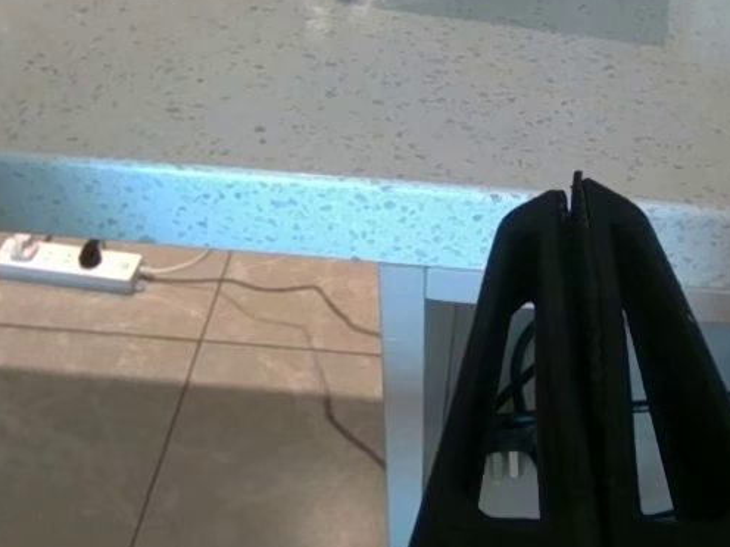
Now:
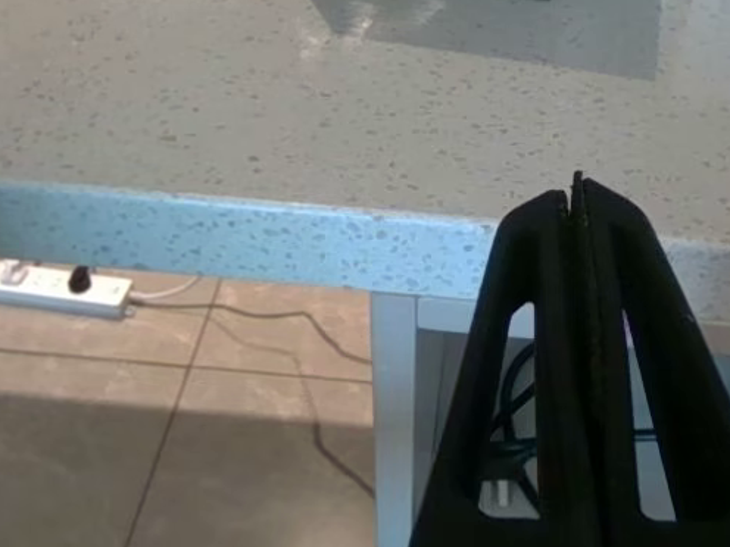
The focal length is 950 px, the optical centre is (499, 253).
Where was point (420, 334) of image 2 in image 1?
[429, 305]
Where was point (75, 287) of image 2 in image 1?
[86, 262]
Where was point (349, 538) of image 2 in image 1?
[361, 511]
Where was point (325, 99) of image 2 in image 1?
[331, 68]
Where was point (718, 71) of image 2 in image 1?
out of view
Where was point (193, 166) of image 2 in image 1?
[199, 138]
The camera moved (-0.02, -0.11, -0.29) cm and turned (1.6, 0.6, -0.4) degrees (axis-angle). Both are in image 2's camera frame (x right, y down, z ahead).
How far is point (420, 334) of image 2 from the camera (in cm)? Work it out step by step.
Same point in image 1: (429, 305)
Lens distortion: small
With the camera's turn undone = (429, 305) rotated by (-1.6, -0.6, 0.4) degrees = (418, 331)
Parallax in y = 331 - 334 = -3 px, too small to triangulate
Estimated depth ≈ 33.3 cm
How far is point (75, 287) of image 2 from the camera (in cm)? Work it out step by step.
Same point in image 1: (86, 262)
Lens distortion: small
With the camera's turn undone = (86, 262) rotated by (-1.6, -0.6, 0.4) degrees = (74, 286)
Parallax in x = 74 - 75 = -1 px, too small to triangulate
Estimated depth ≈ 127.3 cm
